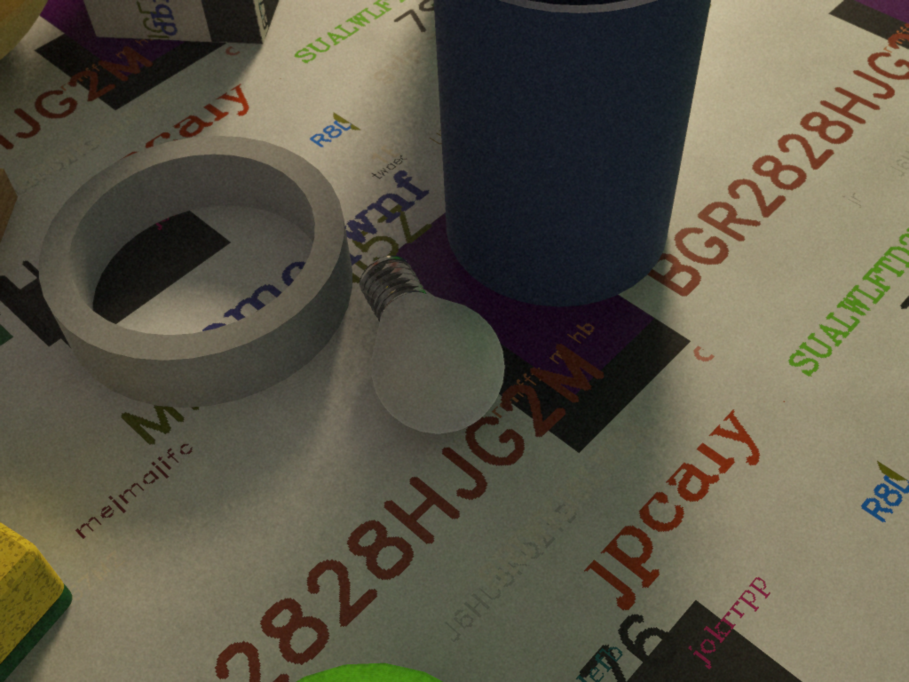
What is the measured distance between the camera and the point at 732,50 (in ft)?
1.350

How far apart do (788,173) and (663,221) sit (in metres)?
0.069

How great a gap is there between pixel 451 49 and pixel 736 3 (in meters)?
0.198

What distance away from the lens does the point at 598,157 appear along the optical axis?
28.6cm

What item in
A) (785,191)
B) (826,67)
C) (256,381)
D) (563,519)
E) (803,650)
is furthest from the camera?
(826,67)

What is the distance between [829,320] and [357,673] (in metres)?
0.195

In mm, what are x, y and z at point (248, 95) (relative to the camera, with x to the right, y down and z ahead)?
(-79, -94, 404)

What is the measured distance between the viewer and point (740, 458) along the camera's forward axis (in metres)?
0.300

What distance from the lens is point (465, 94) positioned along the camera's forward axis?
28.6 cm

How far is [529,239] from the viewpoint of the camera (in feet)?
1.029

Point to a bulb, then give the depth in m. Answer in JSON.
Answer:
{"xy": [429, 352], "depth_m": 0.281}

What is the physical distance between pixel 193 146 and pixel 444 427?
13.7 centimetres

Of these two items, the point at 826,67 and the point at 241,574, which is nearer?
the point at 241,574

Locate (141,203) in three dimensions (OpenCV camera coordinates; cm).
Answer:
(-10.5, -4.6, 35.5)

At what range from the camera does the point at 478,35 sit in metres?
0.266

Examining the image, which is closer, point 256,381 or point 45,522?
point 45,522

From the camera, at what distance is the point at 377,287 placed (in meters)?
0.310

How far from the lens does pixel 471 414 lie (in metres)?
0.289
